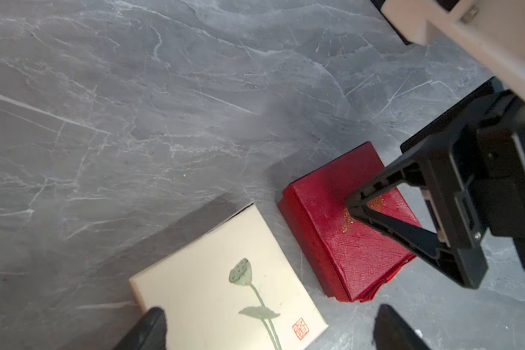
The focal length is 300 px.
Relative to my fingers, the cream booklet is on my left.
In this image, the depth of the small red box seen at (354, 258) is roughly twenty-two centimetres.
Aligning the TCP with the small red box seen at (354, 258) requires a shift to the right.
